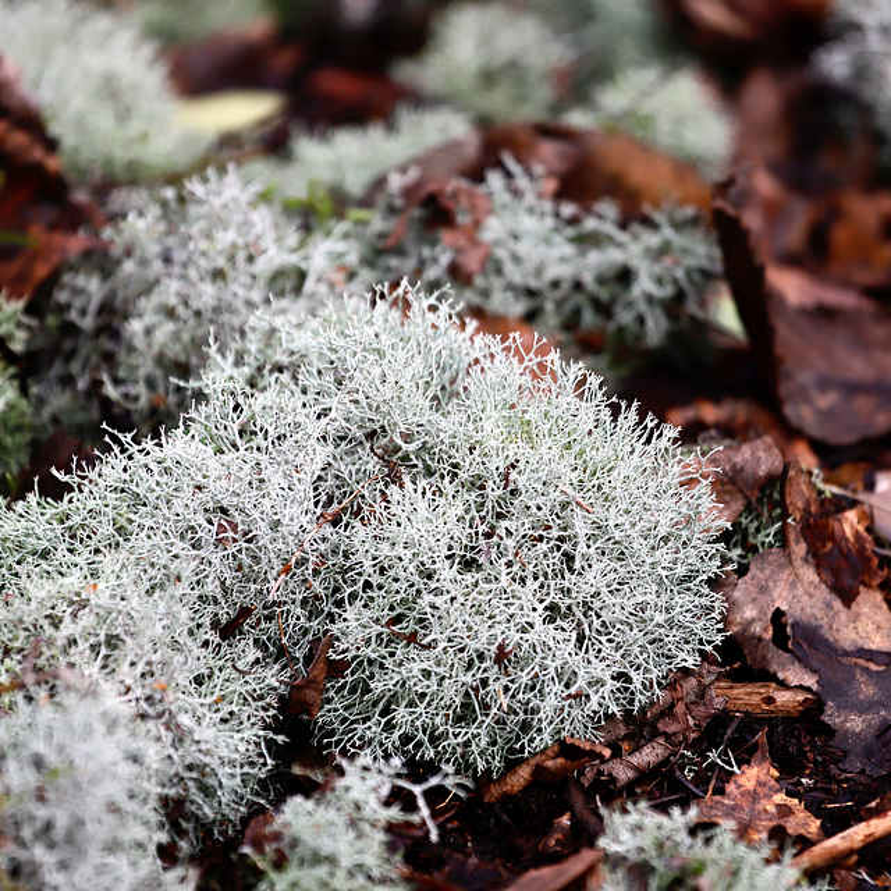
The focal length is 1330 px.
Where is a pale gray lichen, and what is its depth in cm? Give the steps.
Position in the image: (487, 540)
Endpoints: (329, 319), (604, 716)
Span in the image = √((604 − 329)² + (716 − 319)²) = 483 px
True span ≈ 6.5 cm
Depth = focal length × true span / span in the image = 1330 × 6.5 / 483 = 17.9 cm
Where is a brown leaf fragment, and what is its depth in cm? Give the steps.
Position in the image: (564, 166)
Endpoints: (377, 183), (709, 185)
Span in the image = √((709 − 377)² + (185 − 183)²) = 332 px
True span ≈ 6.6 cm
Depth = focal length × true span / span in the image = 1330 × 6.6 / 332 = 26.4 cm
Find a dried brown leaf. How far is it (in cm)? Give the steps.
Position in the image: (759, 803)
Endpoints: (706, 798), (822, 831)
Span in the image = √((822 − 706)² + (831 − 798)²) = 121 px
True span ≈ 1.6 cm
Depth = focal length × true span / span in the image = 1330 × 1.6 / 121 = 17.6 cm
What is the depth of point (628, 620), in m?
0.18
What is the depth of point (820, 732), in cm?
18.1
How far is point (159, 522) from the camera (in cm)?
17.9
